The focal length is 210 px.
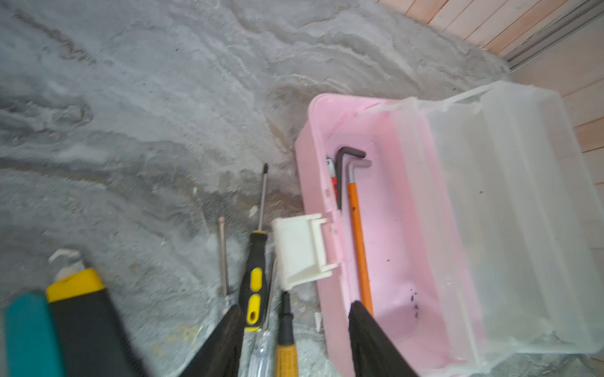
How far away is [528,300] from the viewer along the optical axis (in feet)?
0.702

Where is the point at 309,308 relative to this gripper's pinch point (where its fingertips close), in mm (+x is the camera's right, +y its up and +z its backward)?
(15, -65, -138)

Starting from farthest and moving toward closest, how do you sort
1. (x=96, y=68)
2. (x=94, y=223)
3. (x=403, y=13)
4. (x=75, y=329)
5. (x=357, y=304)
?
(x=403, y=13), (x=96, y=68), (x=94, y=223), (x=75, y=329), (x=357, y=304)

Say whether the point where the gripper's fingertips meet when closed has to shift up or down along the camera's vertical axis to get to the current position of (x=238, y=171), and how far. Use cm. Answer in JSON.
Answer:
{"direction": "up", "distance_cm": 7.5}

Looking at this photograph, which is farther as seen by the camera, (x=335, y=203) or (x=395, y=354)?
(x=335, y=203)

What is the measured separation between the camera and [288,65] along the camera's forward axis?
291mm

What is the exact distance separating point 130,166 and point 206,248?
103mm

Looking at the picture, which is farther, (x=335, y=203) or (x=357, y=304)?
(x=335, y=203)

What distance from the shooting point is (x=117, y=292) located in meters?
0.181

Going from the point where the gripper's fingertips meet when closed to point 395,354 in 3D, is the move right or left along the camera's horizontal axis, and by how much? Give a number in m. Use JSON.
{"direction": "right", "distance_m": 0.032}

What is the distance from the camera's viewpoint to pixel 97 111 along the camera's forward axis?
20.3 centimetres

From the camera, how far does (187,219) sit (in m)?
0.210

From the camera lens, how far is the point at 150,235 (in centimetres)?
19.7

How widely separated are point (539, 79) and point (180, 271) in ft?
2.758

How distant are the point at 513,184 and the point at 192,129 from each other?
331 millimetres

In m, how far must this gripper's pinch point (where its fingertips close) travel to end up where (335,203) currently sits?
0.106

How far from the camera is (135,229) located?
194 millimetres

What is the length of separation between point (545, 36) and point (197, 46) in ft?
2.491

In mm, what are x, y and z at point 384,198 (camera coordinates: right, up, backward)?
(123, -5, -294)

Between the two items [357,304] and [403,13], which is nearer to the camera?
[357,304]

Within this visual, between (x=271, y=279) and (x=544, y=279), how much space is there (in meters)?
0.256

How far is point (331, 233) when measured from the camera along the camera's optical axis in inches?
7.20

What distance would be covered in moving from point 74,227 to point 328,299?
9.20 inches

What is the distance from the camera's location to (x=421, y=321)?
27.0cm

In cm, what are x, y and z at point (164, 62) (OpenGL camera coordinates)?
(-14.6, 13.8, -23.5)

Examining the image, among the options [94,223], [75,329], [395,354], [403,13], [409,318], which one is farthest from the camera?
[403,13]

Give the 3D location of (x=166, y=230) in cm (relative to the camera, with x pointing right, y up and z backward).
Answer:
(-12.4, -3.2, -20.2)
